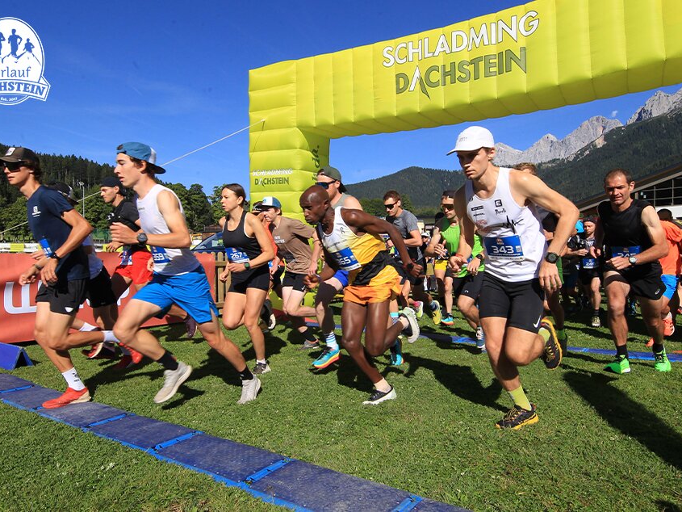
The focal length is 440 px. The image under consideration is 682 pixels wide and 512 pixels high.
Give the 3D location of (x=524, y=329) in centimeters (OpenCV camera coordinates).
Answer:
(132, 53, 322)

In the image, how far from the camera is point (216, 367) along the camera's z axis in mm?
5310

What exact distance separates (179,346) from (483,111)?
6.73 meters

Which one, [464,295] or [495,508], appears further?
[464,295]

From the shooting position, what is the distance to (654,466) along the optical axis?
8.75 feet

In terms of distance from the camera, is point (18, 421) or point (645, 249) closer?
point (18, 421)

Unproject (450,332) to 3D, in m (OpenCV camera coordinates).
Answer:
(1.82, 1.27, 7.38)

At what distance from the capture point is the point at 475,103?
817cm

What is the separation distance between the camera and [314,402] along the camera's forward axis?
3.97 meters

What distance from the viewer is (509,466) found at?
2.70 metres

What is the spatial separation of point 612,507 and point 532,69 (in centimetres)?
725

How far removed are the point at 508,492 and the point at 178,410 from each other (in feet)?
8.92

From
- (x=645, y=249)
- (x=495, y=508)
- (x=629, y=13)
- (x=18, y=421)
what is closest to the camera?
(x=495, y=508)

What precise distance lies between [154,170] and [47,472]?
2.44 m

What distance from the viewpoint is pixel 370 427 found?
11.0ft

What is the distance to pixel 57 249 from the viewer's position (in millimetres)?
3829

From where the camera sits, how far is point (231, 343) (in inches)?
158

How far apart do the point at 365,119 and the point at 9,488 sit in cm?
824

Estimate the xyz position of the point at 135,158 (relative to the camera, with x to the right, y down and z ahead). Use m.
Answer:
(-1.73, -0.82, 3.67)

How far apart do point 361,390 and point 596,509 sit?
2.37 meters

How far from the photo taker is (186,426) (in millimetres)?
3387

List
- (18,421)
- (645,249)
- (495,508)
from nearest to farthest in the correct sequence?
1. (495,508)
2. (18,421)
3. (645,249)

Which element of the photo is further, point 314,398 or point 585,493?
point 314,398
